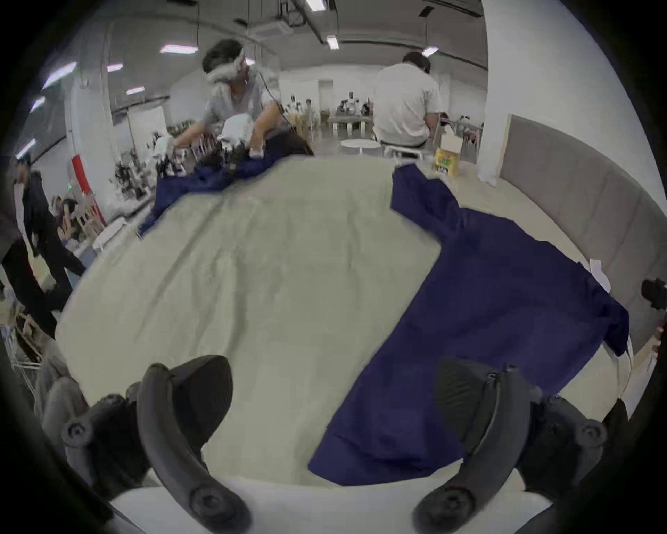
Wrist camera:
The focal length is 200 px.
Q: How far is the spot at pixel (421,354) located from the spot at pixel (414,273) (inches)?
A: 5.6 in
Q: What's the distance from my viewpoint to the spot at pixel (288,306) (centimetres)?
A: 28.3 cm
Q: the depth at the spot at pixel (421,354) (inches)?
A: 8.4 in
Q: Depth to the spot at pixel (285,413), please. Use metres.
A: 0.180 m
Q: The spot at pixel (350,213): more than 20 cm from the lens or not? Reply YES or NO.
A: YES
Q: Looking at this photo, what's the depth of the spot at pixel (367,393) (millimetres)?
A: 191 mm
